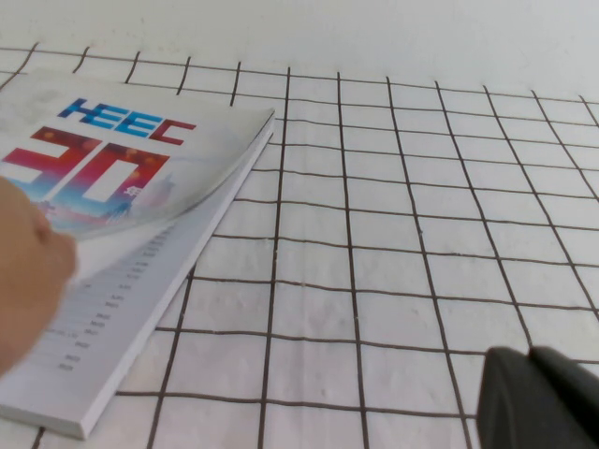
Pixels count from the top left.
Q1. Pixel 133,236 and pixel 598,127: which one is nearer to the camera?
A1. pixel 133,236

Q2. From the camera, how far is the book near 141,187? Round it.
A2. 36 cm

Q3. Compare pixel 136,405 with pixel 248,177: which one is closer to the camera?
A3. pixel 136,405

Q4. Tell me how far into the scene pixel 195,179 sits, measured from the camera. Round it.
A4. 38 cm

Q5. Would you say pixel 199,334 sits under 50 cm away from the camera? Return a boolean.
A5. true

